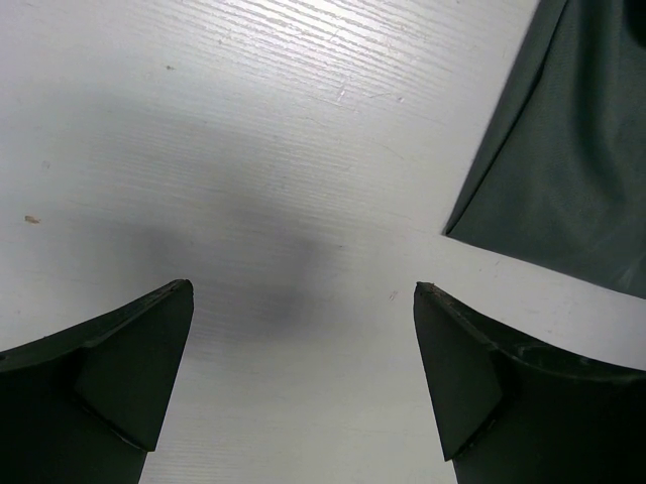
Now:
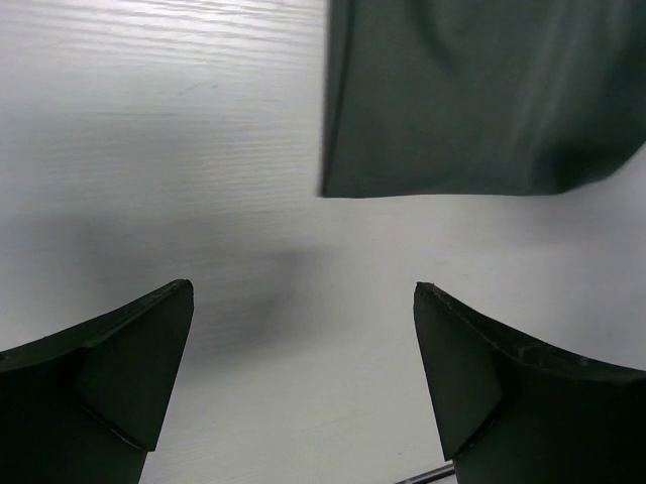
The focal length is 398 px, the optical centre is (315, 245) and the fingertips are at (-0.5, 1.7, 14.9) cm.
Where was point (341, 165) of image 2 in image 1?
[473, 212]
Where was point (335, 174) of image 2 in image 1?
[465, 218]
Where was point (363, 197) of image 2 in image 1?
[481, 246]
